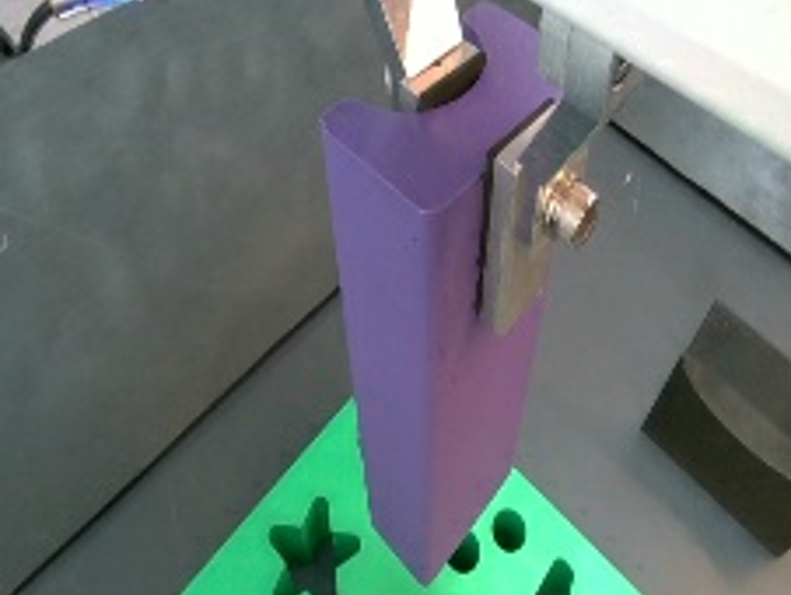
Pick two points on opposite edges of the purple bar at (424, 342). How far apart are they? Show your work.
Physical size: about 15.2 cm
Endpoints: (410, 567), (439, 110)
Size in the image = sqrt((439 - 410)^2 + (567 - 110)^2) = 458 px
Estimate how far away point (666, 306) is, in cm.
49.7
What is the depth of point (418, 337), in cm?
14.3
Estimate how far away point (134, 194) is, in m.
0.354
